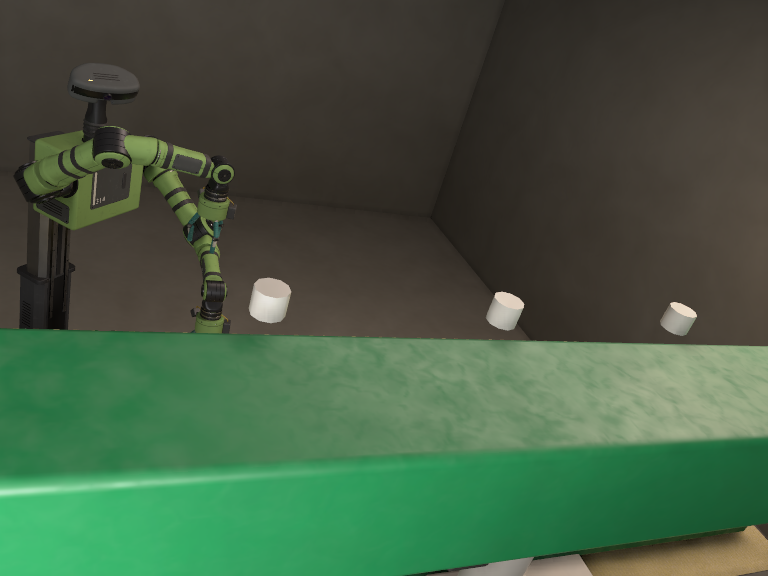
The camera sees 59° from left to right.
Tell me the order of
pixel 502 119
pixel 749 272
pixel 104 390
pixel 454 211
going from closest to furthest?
pixel 104 390
pixel 749 272
pixel 502 119
pixel 454 211

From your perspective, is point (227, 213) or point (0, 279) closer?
point (227, 213)

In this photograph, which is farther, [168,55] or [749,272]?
[168,55]

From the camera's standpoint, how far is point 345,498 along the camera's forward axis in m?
0.745

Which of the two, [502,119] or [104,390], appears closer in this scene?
[104,390]

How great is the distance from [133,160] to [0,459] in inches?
48.47

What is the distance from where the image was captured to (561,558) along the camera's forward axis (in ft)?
6.019

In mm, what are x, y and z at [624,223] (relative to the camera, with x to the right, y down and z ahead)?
(1370, -367, 3863)

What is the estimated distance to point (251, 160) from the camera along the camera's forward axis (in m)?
5.102

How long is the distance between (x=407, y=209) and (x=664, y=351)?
186.68 inches

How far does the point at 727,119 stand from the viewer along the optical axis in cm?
328.8

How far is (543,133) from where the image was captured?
15.003 feet

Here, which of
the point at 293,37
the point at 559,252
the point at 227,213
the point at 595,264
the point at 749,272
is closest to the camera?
the point at 227,213

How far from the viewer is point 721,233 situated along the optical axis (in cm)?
328.6

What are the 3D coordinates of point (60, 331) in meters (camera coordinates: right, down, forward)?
(-0.368, 0.049, 0.771)

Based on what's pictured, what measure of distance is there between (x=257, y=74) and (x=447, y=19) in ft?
4.790

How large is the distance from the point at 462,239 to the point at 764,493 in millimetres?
4402

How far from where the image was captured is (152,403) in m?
0.714

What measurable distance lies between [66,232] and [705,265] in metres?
2.867

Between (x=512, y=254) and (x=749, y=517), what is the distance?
3.752 m

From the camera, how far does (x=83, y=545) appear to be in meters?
0.651

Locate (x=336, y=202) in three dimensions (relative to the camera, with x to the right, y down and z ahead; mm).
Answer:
(-388, -699, 5547)

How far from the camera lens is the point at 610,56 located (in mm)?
4035
